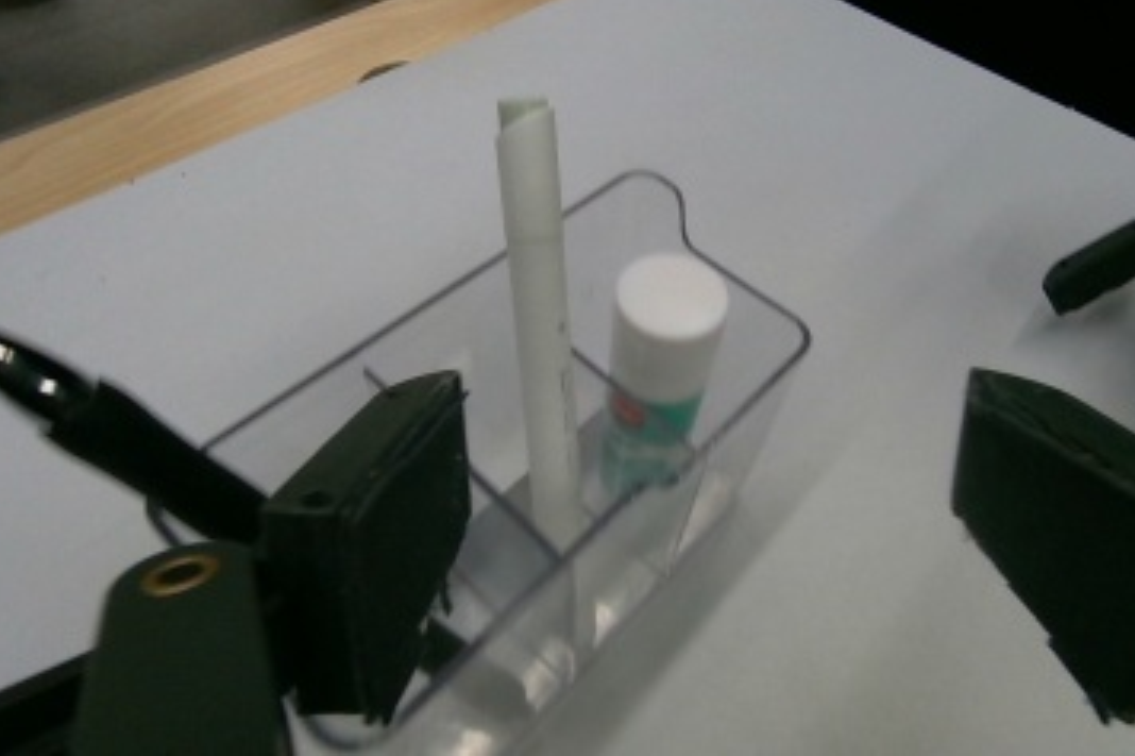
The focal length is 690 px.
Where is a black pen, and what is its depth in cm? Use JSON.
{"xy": [109, 432], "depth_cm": 10.2}
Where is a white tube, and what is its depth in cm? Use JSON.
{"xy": [527, 141], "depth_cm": 13.7}
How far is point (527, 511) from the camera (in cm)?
22.4
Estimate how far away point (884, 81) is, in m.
0.398
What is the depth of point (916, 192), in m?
0.340
